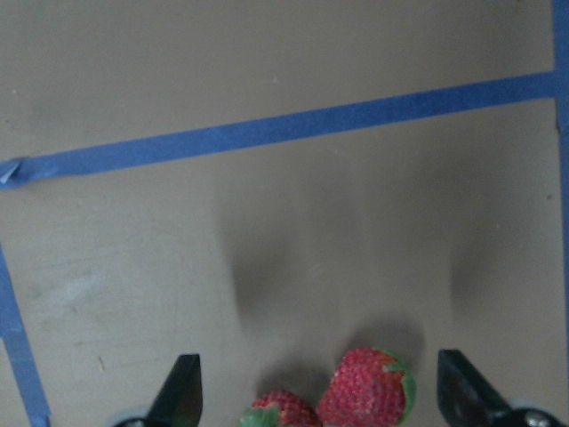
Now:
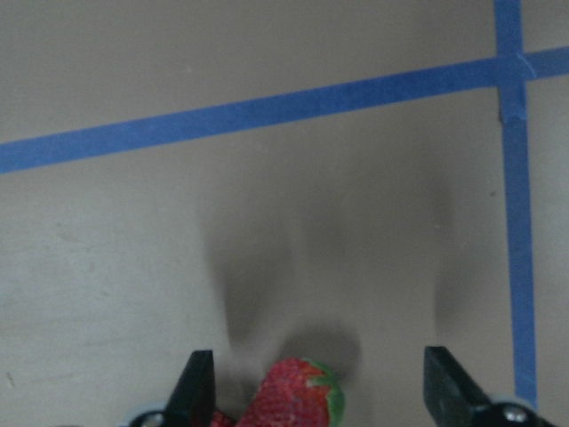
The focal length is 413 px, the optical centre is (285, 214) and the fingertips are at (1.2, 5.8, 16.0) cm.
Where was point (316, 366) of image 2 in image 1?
[388, 353]
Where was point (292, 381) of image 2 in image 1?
[369, 366]
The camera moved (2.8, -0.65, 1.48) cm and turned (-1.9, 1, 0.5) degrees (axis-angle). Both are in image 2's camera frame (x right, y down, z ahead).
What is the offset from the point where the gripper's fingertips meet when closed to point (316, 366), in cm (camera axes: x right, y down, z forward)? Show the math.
Same point in image 1: (388, 353)
Lens distortion: small
With the camera's turn undone = (388, 353) rotated by (1.9, -1, -0.5) degrees = (380, 337)
Parallax in x = 380 - 316 = 64 px
Pixels from centre = 380 - 285 = 95 px
Depth = (focal length * move right - pixels from centre * move ahead) / parallax = (413 * 2.8 - 95 * 1.48) / 64 = (1156.4 - 140.6) / 64 = 1015.8 / 64 = 15.9 cm
Right of the camera = (x - centre x) * depth / focal length = (316 - 285) * 15.9 / 413 = 1.2 cm
Down from the camera = (y - centre y) * depth / focal length = (366 - 214) * 15.9 / 413 = 5.9 cm
From the fingertips = (right, down, depth) - fingertips = (1.2, 5.9, 15.9) - (1.2, 5.8, 16.0) = (0.0, 0.1, -0.1) cm
If I closed now, would that point be between the fingertips? yes
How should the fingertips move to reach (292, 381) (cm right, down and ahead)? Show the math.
Same point in image 1: (369, 366)
Lens distortion: small
With the camera's turn undone = (369, 366) rotated by (1.9, -1, -0.5) degrees = (362, 349)
Parallax in x = 362 - 292 = 70 px
Pixels from centre = 362 - 285 = 77 px
Depth = (focal length * move right - pixels from centre * move ahead) / parallax = (413 * 2.8 - 77 * 1.48) / 70 = (1156.4 - 113.96) / 70 = 1042.44 / 70 = 14.9 cm
Right of the camera = (x - centre x) * depth / focal length = (292 - 285) * 14.9 / 413 = 0.3 cm
Down from the camera = (y - centre y) * depth / focal length = (381 - 214) * 14.9 / 413 = 6.0 cm
From the fingertips = (right, down, depth) - fingertips = (0.3, 6.0, 14.9) - (1.2, 5.8, 16.0) = (-0.9, 0.2, -1.1) cm
If I closed now, would that point be between the fingertips? yes
